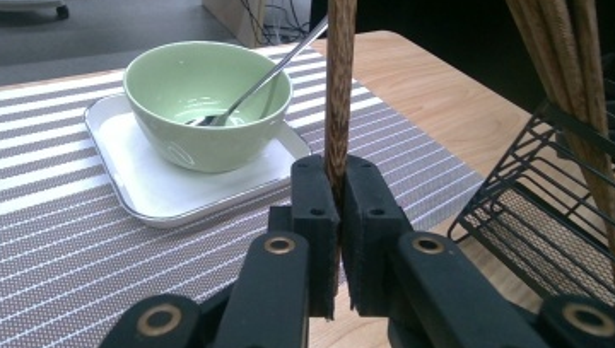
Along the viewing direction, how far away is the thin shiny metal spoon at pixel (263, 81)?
Roughly 298 millimeters.
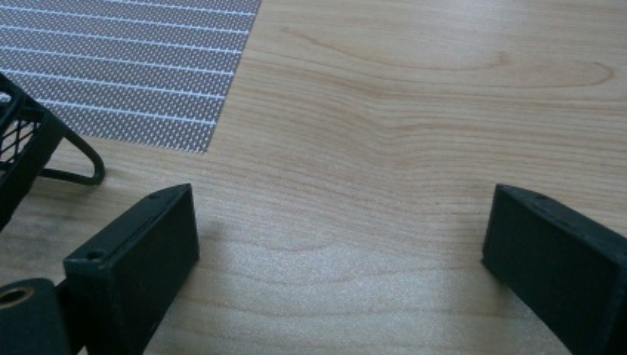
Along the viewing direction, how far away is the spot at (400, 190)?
Roughly 109 millimeters.
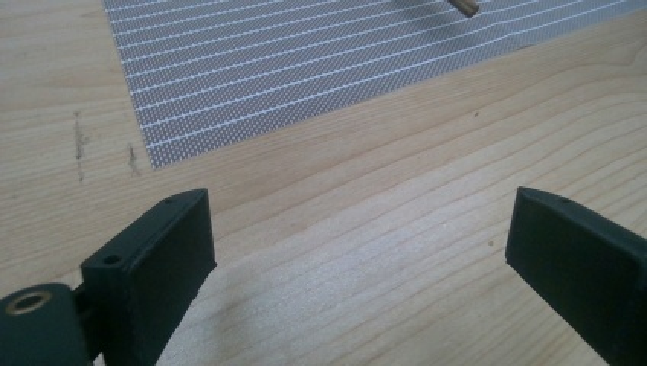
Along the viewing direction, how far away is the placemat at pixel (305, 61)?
Roughly 187 millimeters.
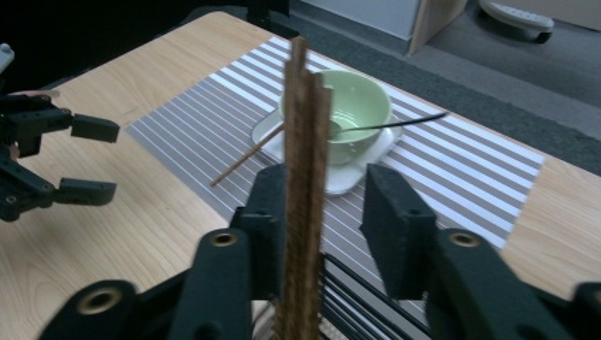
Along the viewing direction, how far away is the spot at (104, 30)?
Roughly 1351 millimeters.
